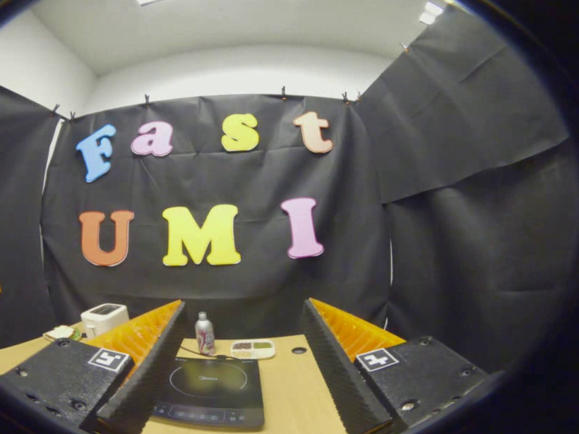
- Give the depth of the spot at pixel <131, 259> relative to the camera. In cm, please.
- The camera is 86.3 centimeters from the spot at pixel <131, 259>.
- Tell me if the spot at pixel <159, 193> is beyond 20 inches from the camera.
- Yes
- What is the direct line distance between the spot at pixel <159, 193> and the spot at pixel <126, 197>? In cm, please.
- Around 18.1 centimeters, point to point.
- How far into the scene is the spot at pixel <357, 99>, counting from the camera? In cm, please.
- It's about 128.4 centimeters away.
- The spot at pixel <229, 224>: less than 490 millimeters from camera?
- No
